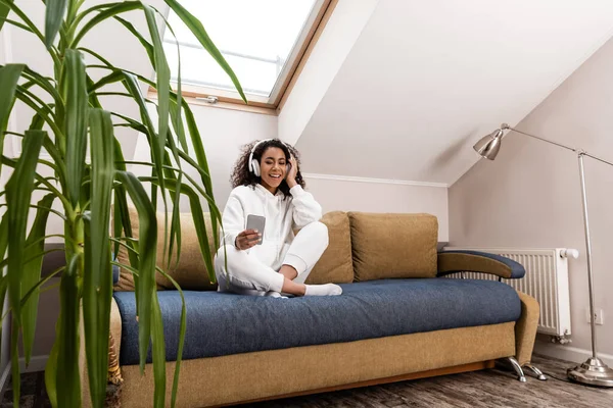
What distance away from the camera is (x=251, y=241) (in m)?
1.86

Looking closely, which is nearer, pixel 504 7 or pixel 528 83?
pixel 504 7

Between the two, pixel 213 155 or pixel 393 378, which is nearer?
pixel 393 378

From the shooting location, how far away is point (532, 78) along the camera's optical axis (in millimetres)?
2809

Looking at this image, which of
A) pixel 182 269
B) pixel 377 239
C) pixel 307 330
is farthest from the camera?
pixel 377 239

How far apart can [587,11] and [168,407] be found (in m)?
2.60

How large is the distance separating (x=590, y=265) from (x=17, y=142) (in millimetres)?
2611

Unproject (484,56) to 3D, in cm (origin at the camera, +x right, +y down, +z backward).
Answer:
(93, -77, -263)

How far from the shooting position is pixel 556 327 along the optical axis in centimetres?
260

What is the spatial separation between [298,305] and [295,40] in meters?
1.69

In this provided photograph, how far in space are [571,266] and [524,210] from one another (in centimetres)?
43

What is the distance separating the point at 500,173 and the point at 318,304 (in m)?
1.86

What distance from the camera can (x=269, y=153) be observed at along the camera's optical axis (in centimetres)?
236

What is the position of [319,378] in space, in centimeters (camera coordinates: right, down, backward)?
(5, 62, -179)

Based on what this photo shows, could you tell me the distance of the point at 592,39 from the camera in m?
2.63

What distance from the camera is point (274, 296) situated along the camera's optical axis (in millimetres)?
1826

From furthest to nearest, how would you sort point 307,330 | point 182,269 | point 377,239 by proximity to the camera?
point 377,239 → point 182,269 → point 307,330

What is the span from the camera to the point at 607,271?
253cm

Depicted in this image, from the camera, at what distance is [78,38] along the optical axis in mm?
866

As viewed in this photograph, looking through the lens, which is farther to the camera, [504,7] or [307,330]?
[504,7]

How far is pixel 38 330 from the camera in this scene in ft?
7.91

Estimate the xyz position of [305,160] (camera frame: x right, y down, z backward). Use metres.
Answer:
(0.00, -0.26, -2.98)

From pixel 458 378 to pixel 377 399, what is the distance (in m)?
0.50
